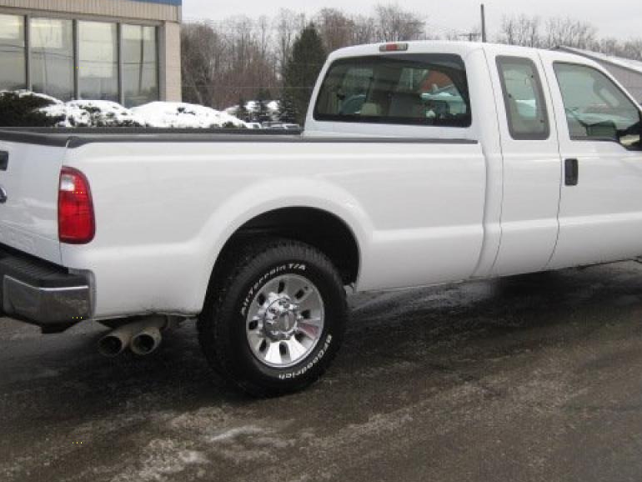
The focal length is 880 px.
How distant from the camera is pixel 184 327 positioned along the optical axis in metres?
6.59

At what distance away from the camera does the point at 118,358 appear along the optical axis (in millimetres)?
5760

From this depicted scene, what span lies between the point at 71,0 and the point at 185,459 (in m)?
18.1

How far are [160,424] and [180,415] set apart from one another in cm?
15

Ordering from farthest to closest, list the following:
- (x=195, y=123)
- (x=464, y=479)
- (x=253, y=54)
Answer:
(x=253, y=54) > (x=195, y=123) > (x=464, y=479)

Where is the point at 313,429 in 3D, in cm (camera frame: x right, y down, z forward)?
(-4, 95, 449)

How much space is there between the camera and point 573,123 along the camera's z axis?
619 cm

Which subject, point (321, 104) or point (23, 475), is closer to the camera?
point (23, 475)

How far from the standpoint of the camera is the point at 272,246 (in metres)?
4.83

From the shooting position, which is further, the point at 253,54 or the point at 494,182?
the point at 253,54

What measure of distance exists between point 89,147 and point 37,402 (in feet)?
5.21

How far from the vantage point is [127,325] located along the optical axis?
15.2ft

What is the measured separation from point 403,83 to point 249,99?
55813mm

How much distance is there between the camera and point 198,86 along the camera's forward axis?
63.0 metres

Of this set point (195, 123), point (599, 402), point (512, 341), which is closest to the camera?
point (599, 402)

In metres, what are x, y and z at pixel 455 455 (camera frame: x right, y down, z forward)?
(0.63, 1.00, 4.15)

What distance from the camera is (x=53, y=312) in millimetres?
4155

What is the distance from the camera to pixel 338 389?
5.13 metres

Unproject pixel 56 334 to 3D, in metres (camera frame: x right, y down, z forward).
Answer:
(-1.89, 0.67, 6.35)

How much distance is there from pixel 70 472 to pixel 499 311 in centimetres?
403

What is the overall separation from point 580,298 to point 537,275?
0.98 meters

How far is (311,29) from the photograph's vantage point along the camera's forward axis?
2140 inches

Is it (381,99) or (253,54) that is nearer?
(381,99)
